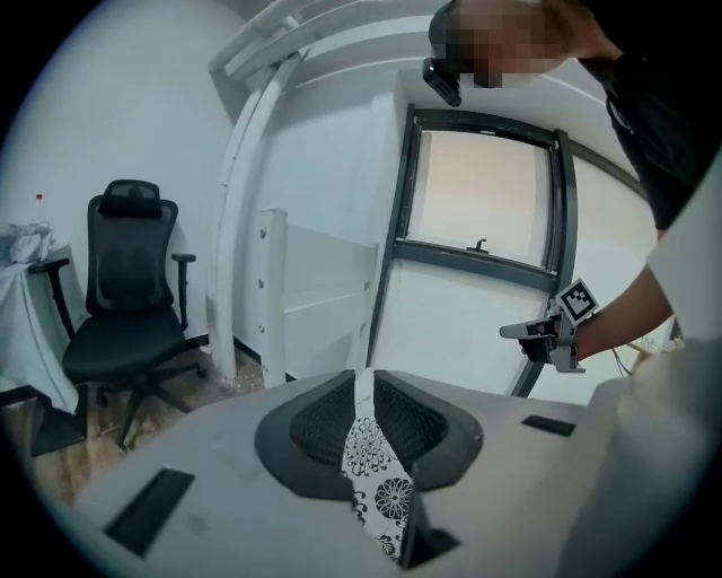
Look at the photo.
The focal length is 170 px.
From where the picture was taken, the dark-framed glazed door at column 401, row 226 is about 81.2 centimetres away.
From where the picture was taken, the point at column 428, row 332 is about 85.3 centimetres away.
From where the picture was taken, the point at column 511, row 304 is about 68.5 centimetres away.
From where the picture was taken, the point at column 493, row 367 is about 73.3 centimetres away.
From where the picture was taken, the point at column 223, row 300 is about 68.9 centimetres away.
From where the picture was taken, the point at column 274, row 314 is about 20.6 centimetres away.
